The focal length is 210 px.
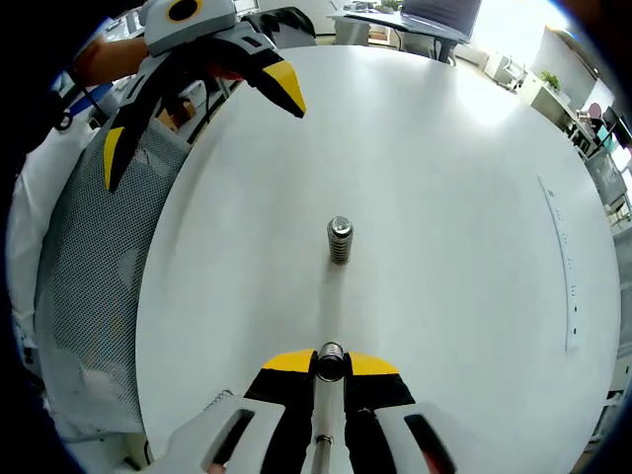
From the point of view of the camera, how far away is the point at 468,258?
0.552ft

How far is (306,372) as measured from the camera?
82 mm

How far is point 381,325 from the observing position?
15.5cm

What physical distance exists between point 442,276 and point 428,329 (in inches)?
1.89

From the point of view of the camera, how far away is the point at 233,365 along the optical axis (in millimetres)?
149

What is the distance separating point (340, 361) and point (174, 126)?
1932 millimetres

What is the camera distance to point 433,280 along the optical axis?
16.4cm

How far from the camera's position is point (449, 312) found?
154 mm

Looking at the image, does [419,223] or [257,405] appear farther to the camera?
[419,223]

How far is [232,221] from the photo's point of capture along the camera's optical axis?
19.2 cm

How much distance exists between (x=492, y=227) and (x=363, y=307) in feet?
0.56

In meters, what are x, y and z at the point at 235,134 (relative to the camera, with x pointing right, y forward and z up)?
(-0.124, 0.238, 0.163)

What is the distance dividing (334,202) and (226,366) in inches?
7.04

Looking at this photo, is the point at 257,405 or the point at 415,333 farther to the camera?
the point at 415,333

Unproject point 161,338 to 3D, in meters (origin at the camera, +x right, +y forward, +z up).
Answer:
(-0.171, 0.156, -0.090)

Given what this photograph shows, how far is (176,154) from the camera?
23.3 cm

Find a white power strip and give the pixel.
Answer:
(568,265)

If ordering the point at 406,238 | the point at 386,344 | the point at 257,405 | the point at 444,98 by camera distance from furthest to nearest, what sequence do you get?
1. the point at 444,98
2. the point at 406,238
3. the point at 386,344
4. the point at 257,405
